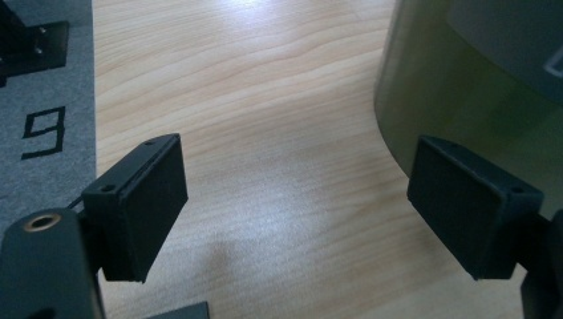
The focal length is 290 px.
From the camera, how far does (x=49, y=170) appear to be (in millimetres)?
793

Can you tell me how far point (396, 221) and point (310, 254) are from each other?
4.3 centimetres

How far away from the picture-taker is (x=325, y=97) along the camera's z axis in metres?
0.169

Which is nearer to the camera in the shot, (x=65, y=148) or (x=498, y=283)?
(x=498, y=283)

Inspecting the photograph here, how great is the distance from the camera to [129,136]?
0.158 metres

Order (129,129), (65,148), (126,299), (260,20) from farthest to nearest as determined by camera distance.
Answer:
1. (65,148)
2. (260,20)
3. (129,129)
4. (126,299)

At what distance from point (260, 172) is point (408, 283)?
0.082 m

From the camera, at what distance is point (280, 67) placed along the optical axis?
182 millimetres

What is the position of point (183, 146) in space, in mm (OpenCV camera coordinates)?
(-52, -7, 154)

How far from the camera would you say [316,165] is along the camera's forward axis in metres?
0.146

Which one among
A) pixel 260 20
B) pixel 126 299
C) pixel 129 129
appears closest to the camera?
pixel 126 299

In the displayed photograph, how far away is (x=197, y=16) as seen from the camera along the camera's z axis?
21.1 cm

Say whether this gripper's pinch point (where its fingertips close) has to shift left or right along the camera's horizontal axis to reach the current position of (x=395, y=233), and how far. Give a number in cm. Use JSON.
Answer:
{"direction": "right", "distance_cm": 4.6}

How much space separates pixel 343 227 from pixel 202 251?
0.207 feet

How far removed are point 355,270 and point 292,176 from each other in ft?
0.169

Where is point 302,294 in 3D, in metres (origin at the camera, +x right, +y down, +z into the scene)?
(0.008, 0.054, 0.116)

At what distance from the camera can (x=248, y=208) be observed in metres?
0.135

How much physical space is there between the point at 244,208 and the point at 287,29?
0.133 m

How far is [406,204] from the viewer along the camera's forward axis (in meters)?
0.135

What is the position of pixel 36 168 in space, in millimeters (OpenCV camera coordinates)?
(-685, 25, 799)

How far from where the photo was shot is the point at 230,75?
0.179 meters

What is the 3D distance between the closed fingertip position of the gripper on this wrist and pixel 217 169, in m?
0.055

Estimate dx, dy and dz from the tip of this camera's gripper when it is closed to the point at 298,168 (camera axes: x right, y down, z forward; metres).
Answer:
(0.004, 0.009, 0.039)

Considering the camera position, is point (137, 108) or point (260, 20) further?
point (260, 20)

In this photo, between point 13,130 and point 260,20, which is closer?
point 260,20

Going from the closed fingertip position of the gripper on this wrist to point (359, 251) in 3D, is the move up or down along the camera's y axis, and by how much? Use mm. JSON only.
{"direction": "down", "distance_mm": 45}

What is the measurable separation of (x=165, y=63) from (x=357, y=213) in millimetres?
150
